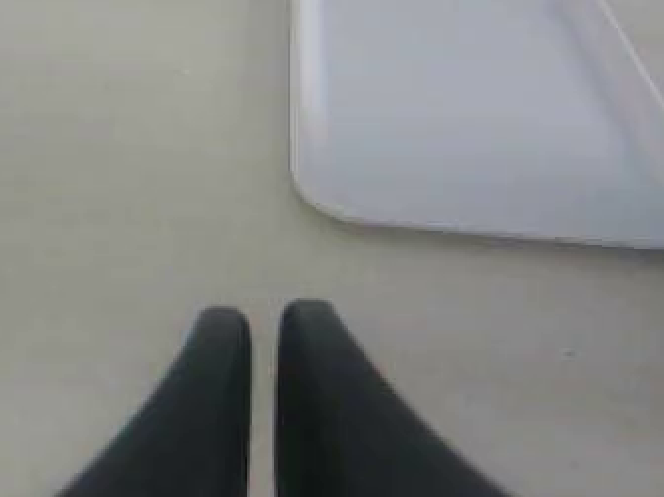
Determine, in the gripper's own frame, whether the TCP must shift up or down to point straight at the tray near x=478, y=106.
down
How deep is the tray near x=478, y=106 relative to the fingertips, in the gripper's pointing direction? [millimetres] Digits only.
392
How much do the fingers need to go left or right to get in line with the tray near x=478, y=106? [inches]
right by 4.4
